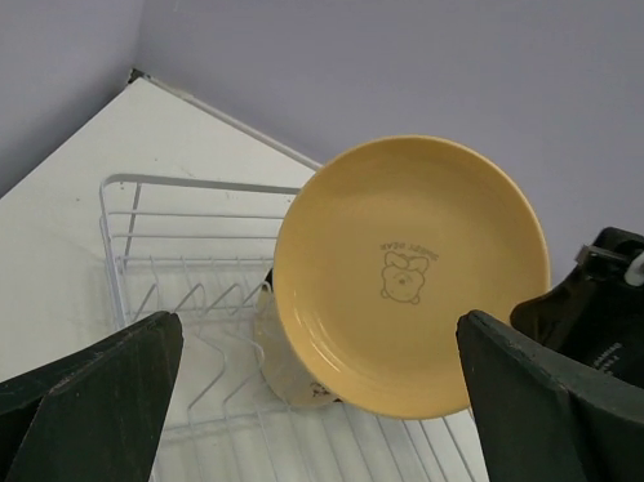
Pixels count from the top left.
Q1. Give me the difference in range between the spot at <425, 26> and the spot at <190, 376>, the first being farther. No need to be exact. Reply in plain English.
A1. The gap is 0.16 m.

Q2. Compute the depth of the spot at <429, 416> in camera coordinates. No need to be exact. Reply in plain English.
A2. The spot at <429, 416> sits about 0.33 m away.

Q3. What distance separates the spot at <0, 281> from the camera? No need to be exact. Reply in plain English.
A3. It's 0.44 m away.

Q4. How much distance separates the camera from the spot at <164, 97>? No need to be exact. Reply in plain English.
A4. It's 0.70 m away.

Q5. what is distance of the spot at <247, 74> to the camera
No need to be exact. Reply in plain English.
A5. I'd estimate 0.71 m.

